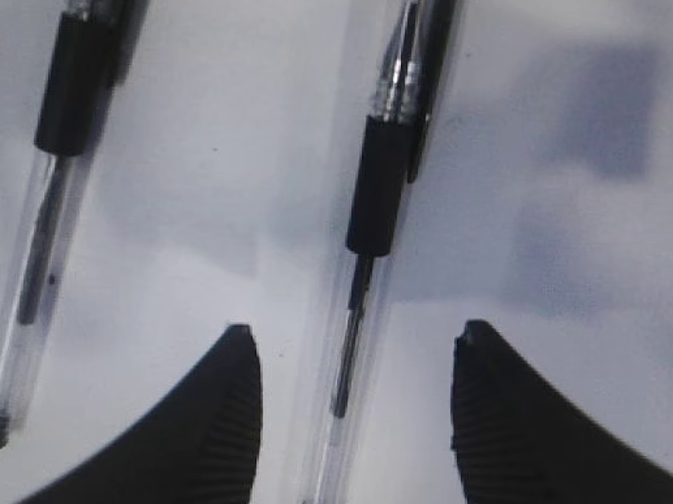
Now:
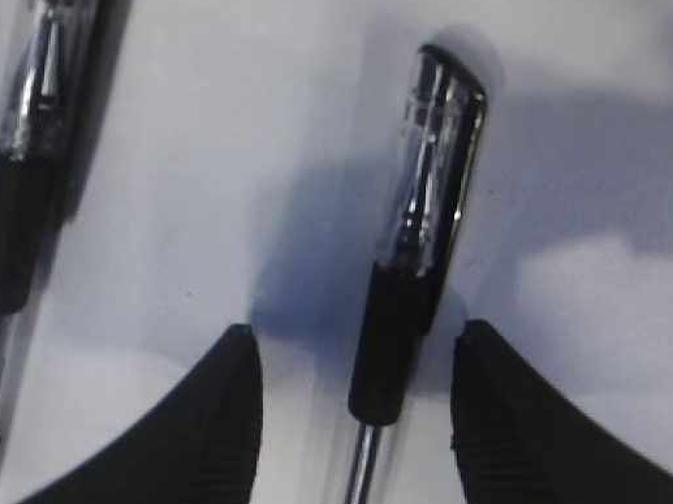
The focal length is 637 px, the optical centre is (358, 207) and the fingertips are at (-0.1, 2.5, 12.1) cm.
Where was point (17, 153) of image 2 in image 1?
[82, 12]
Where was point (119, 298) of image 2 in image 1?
[159, 152]
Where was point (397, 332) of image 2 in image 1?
[386, 174]
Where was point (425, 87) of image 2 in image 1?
out of view
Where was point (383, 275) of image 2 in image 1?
[375, 124]
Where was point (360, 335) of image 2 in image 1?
[356, 181]
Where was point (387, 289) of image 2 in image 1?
[378, 137]
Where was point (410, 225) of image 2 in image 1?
[397, 78]
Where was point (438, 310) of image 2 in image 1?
[422, 162]
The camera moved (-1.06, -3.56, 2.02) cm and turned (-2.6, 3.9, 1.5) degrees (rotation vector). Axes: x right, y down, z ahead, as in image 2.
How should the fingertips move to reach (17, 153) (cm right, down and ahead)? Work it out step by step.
Match in image 1: (82, 12)
Lens distortion: small
Corrected for the turn = (82, 12) rotated by (2.6, -3.9, -1.5) degrees = (18, -19)
Shift in y = -19 − 153 = -172 px
Pixels from centre = -19 − 207 = -226 px
Depth = (focal length × move down − pixels from centre × move ahead) ÷ shift = (637 × (-3.56) − (-226) × 2.02) ÷ (-172) = (-2267.72 − (-456.52)) ÷ (-172) = -1811.2 ÷ (-172) = 10.5 cm
Right of the camera = (x − centre x) × depth ÷ focal length = (17 − 358) × 10.5 ÷ 637 = -5.6 cm
Down from the camera = (y − centre y) × depth ÷ focal length = (153 − 207) × 10.5 ÷ 637 = -0.9 cm
From the fingertips = (right, down, depth) − fingertips = (-5.6, -0.9, 10.5) − (-0.1, 2.5, 12.1) = (-5.5, -3.4, -1.6) cm
Between the fingers? no
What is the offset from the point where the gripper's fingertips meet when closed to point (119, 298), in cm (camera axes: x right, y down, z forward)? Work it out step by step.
Match in image 1: (159, 152)
Lens distortion: small
Corrected for the turn = (159, 152) rotated by (2.6, -3.9, -1.5) degrees = (107, 127)
Shift in y = 127 − 298 = -171 px
Pixels from centre = 127 − 207 = -80 px
Depth = (focal length × move down − pixels from centre × move ahead) ÷ shift = (637 × (-3.56) − (-80) × 2.02) ÷ (-171) = (-2267.72 − (-161.6)) ÷ (-171) = -2106.12 ÷ (-171) = 12.3 cm
Right of the camera = (x − centre x) × depth ÷ focal length = (119 − 358) × 12.3 ÷ 637 = -4.6 cm
Down from the camera = (y − centre y) × depth ÷ focal length = (298 − 207) × 12.3 ÷ 637 = 1.8 cm
From the fingertips = (right, down, depth) − fingertips = (-4.6, 1.8, 12.3) − (-0.1, 2.5, 12.1) = (-4.5, -0.7, 0.2) cm
Between the fingers? maybe
